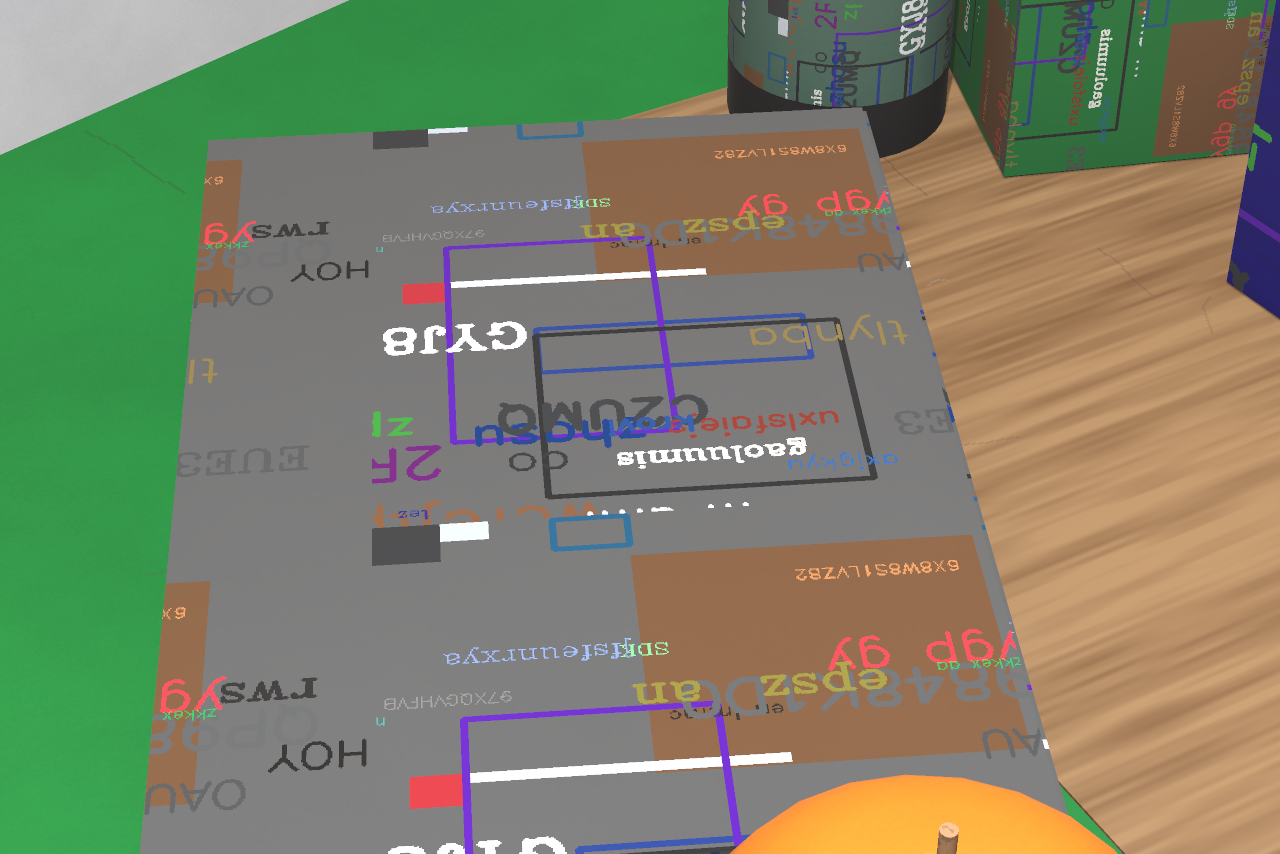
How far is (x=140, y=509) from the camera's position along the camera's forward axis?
0.48 meters

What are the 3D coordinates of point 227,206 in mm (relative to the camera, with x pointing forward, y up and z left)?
(526, 47, 88)

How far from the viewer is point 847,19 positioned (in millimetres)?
552

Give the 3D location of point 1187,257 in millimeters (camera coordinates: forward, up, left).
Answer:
(546, 37, -121)

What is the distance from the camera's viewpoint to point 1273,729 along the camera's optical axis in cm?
43.5

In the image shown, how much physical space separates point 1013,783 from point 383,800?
0.10 meters

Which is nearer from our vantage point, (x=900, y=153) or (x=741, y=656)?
(x=741, y=656)

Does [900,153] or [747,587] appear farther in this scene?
[900,153]

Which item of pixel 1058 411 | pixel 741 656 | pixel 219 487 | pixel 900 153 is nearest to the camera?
pixel 741 656

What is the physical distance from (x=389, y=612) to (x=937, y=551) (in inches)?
3.84

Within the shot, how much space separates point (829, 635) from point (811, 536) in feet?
0.08

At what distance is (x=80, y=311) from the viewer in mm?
534

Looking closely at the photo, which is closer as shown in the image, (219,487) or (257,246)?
(219,487)

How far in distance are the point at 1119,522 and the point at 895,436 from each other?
4.9 centimetres

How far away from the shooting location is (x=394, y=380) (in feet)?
1.57

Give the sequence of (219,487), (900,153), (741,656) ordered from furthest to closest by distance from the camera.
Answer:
(900,153) > (219,487) > (741,656)

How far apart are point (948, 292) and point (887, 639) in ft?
0.44

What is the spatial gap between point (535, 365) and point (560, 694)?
90mm

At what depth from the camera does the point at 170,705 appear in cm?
41.2

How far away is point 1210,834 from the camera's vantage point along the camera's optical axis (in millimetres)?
416

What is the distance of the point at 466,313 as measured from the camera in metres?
0.50

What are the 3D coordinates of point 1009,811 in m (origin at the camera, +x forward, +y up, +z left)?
(0.334, -0.052, -0.050)

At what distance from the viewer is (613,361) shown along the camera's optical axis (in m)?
0.48
